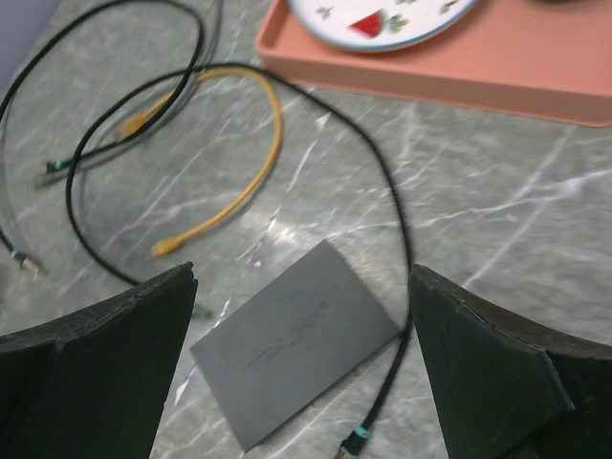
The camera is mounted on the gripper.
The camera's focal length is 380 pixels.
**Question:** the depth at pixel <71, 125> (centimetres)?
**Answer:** 49.7 cm

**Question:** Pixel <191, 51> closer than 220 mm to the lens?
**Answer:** no

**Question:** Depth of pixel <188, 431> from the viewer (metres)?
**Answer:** 0.341 m

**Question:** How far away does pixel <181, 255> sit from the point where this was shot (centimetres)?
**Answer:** 39.4 cm

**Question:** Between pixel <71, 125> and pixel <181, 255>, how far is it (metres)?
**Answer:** 0.268 m

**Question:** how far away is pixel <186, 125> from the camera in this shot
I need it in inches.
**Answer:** 17.4 in

